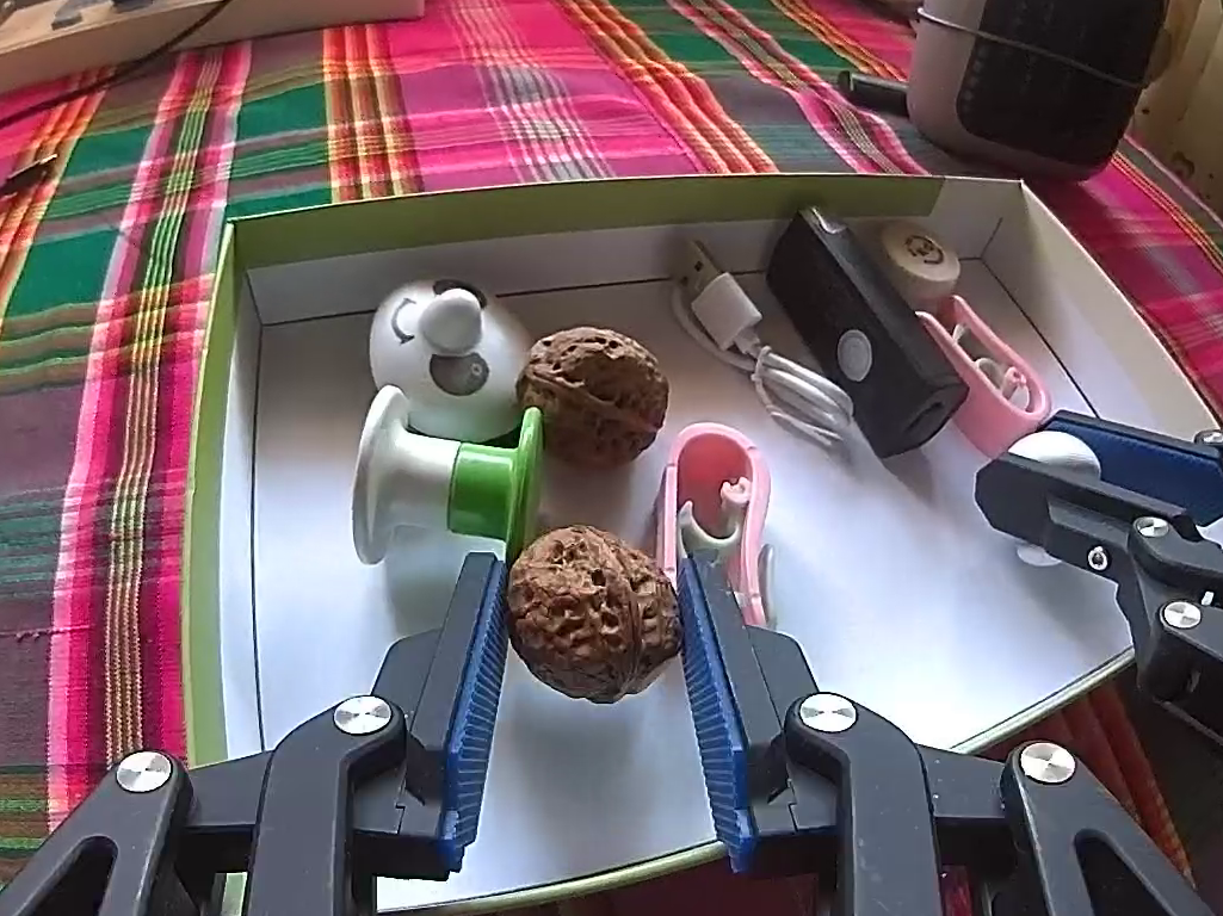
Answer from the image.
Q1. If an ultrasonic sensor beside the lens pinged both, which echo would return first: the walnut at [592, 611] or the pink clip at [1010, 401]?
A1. the walnut

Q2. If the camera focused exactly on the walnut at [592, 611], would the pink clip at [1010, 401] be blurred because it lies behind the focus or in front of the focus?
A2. behind the focus

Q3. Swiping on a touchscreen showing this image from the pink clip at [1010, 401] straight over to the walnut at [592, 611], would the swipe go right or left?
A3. left

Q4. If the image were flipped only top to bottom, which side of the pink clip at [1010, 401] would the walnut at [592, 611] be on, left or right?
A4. left

